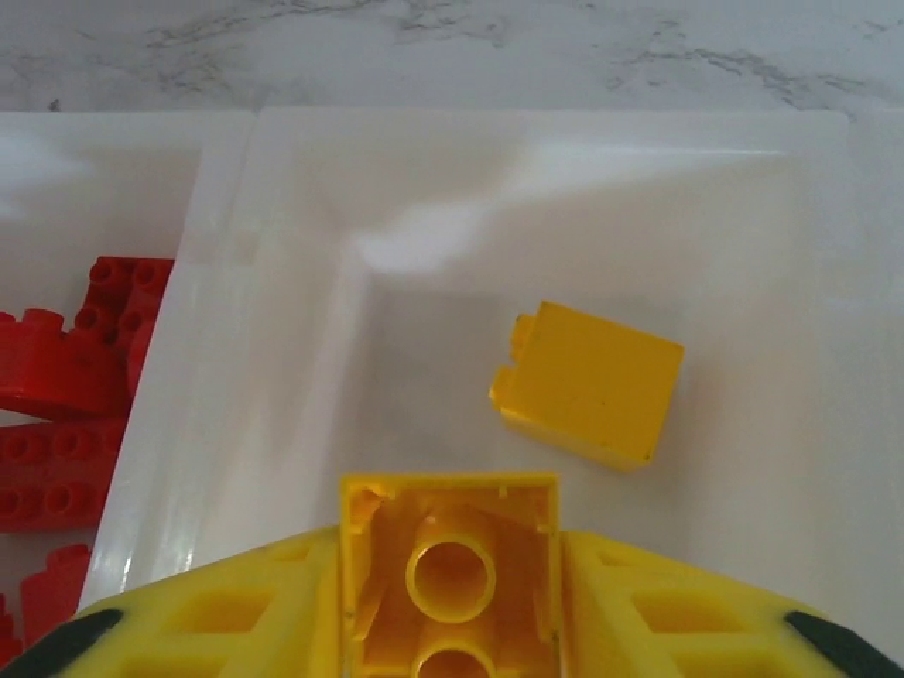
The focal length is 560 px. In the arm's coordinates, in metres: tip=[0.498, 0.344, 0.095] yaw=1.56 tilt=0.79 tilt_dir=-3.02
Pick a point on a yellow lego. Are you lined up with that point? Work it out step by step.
Yellow lego: pixel (449, 579)
Spot straight below the gripper: (455, 558)
Gap right in the image ≈ -0.001 m
Gap up in the image ≈ -0.003 m
Image right, in the arm's axes = (cos(yaw), sin(yaw)) = (cos(1.56), sin(1.56)) = (0.011, 1.000)
Image up, in the arm's axes = (-sin(yaw), cos(yaw)) = (-1.000, 0.011)
Move = gap right × image right + gap up × image up = -0.001 × (0.011, 1.000) + (-0.003) × (-1.000, 0.011) = (0.003, -0.001) m
Target = tip + move = (0.498, 0.344) + (0.003, -0.001) = (0.501, 0.343) m
Length of the move = √(0.003² + (-0.001)²) = 0.003 m
Lined up (within 0.02 m)? 0.003 < 0.02, so yes
